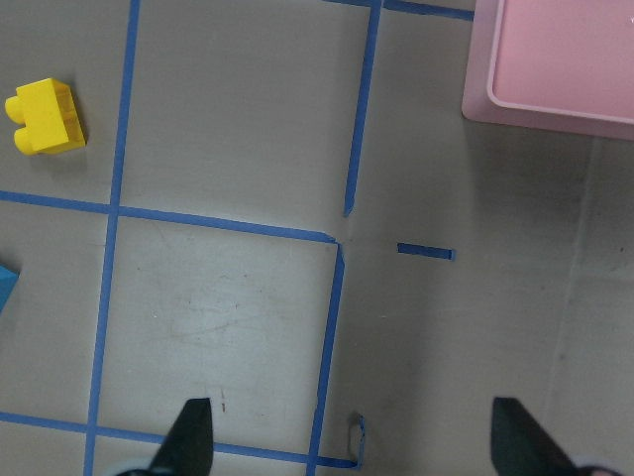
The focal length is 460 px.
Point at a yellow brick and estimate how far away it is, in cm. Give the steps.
Position in the image: (45, 118)
Endpoints: (34, 83), (54, 154)
Apparent size = √((54 − 34)² + (154 − 83)²) = 74 px
Real size ≈ 6.8 cm
Distance = focal length × real size ÷ apparent size = 460 × 6.8 ÷ 74 = 42.3 cm
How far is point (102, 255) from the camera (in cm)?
48.3
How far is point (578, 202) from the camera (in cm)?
47.1
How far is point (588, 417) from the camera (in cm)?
48.8
